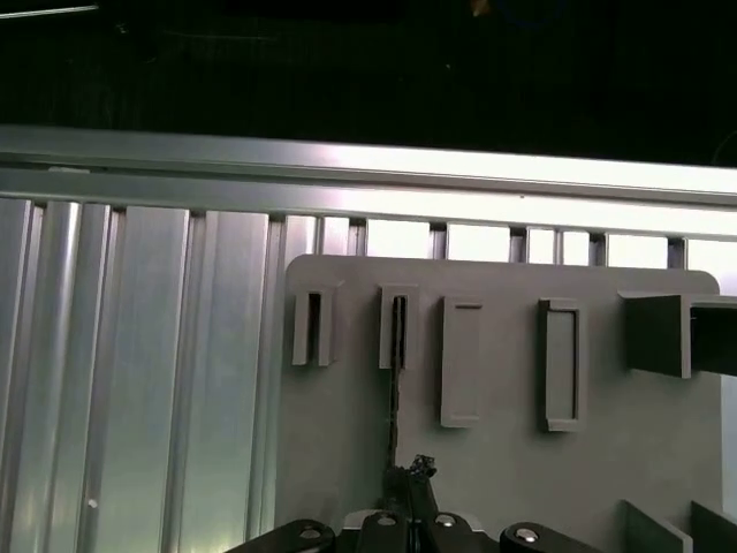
In this image, the depth of the grey holder plate at (347,461) is roughly 21.1 cm.
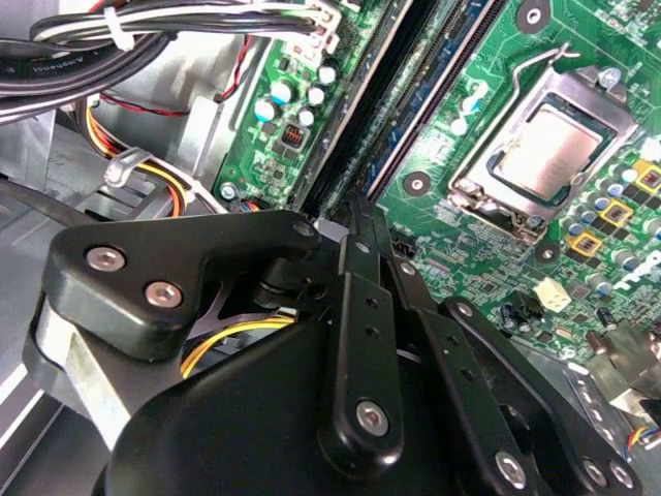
In this image, the depth of point (605,180) is roughly 17.2 cm.
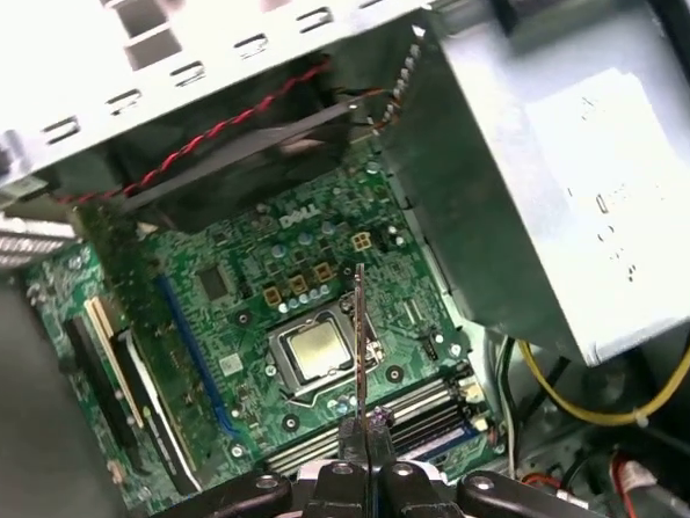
In this image, the depth of the socket at (316,358) is roughly 29.6 cm.
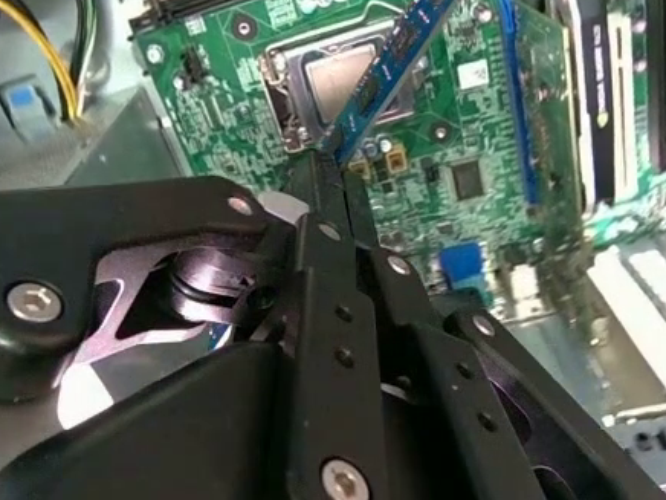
In this image, the depth of point (588,337) is roughly 28.2 cm.
